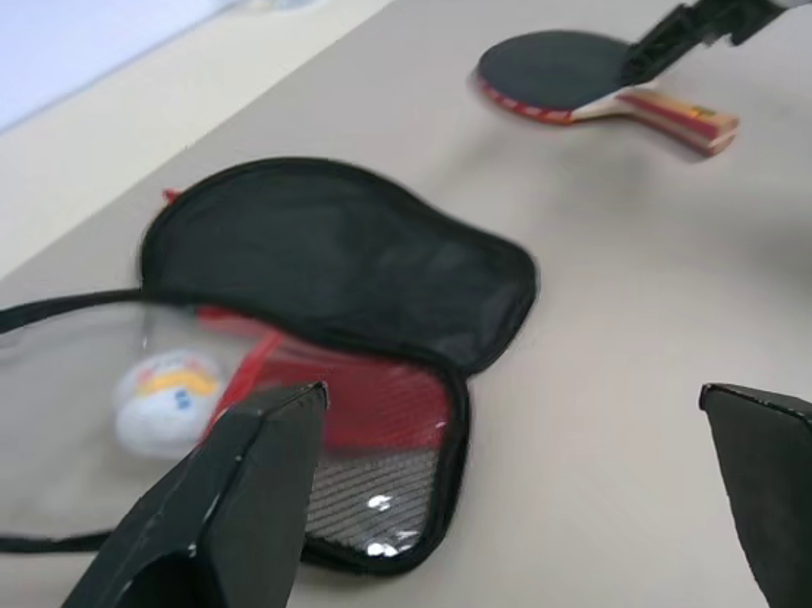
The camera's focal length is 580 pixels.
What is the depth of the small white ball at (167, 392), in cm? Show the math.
True size ≈ 5.8 cm
Edges: (136, 456), (190, 349)
Size in the image = sqrt((190 - 136)^2 + (456 - 349)^2) = 120 px
Depth = focal length * true size / size in the image = 580 * 5.8 / 120 = 28.0 cm
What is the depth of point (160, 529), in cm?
6.1
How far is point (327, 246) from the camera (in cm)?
37.3
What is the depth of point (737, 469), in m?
0.09
